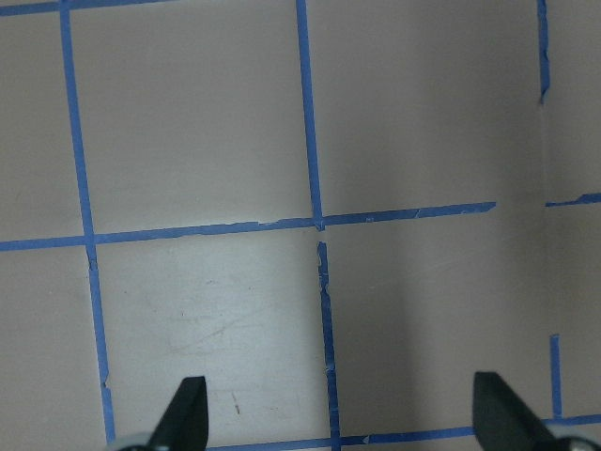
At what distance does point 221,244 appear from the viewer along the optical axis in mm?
456

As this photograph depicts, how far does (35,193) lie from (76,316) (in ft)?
0.444

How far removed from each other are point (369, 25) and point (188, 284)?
325 millimetres

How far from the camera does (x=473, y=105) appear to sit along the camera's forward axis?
44.8 centimetres

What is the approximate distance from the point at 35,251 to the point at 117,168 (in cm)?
12.4

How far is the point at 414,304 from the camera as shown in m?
0.461

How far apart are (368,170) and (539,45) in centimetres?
21.6

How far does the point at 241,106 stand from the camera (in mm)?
446

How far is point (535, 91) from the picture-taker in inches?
17.62

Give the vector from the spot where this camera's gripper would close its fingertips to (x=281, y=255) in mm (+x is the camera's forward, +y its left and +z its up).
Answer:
(297, 35, 28)

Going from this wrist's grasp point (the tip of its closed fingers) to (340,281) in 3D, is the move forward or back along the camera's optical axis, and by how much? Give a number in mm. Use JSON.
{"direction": "forward", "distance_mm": 299}

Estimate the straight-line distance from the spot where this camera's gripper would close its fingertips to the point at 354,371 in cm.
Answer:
32.3

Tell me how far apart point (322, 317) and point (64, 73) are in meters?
0.365

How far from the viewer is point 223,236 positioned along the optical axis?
1.494 feet

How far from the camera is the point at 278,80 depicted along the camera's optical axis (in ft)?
1.459

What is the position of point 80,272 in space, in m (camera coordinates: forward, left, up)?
(0.457, 0.234, -0.048)

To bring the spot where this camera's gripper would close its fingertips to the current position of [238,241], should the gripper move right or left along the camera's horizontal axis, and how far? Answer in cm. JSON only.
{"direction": "left", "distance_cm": 8.1}

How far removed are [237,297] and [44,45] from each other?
1.061ft

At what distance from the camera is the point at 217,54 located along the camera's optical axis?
0.442 metres

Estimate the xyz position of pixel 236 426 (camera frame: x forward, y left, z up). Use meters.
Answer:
(0.469, 0.072, -0.214)

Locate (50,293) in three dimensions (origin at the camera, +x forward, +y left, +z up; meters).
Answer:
(0.458, 0.266, -0.070)

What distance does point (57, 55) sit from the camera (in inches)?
17.38
